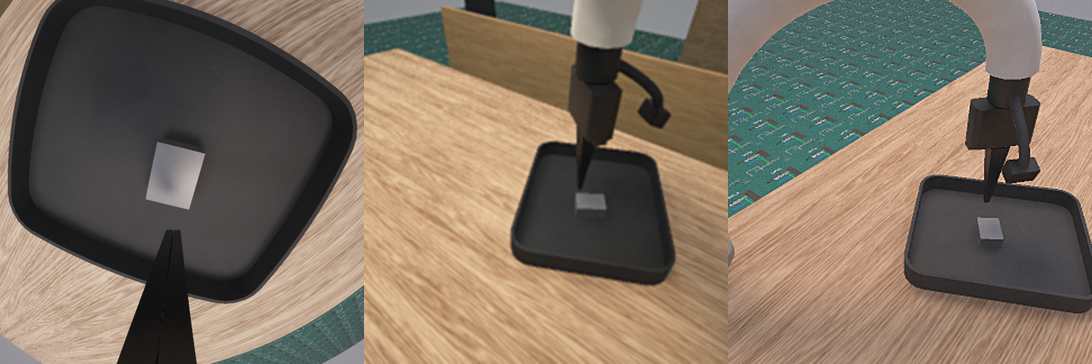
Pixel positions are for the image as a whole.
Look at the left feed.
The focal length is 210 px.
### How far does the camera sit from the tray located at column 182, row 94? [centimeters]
It's about 16.1 cm away.

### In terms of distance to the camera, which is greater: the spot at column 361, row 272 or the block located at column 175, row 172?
The spot at column 361, row 272 is the farther one.

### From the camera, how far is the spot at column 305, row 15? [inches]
It's 5.0 in away.

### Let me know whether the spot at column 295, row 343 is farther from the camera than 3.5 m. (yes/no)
No

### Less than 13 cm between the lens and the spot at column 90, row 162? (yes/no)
No

